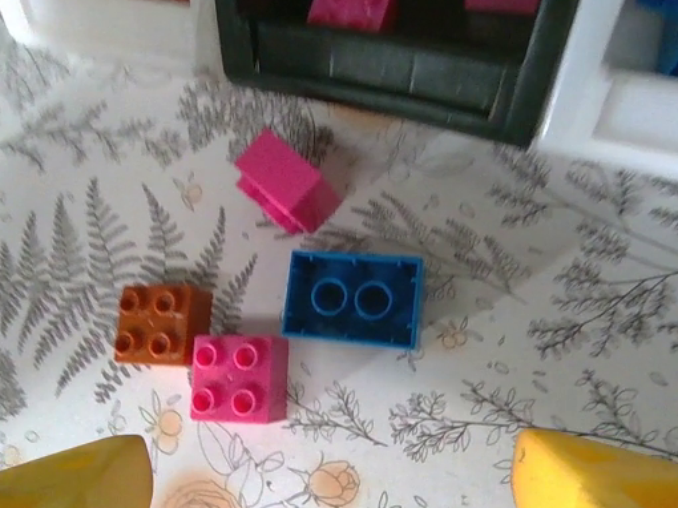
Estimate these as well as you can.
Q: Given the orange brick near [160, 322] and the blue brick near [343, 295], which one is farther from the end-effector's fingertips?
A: orange brick
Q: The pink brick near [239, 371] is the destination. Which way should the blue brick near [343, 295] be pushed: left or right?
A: left
